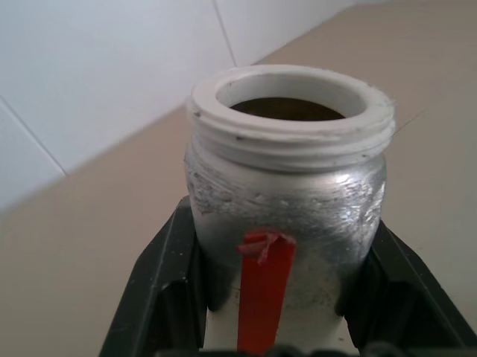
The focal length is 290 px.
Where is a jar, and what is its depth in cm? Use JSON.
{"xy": [277, 163], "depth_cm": 5.1}
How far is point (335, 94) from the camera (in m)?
0.06
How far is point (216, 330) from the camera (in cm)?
7.7
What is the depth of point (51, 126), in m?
0.46
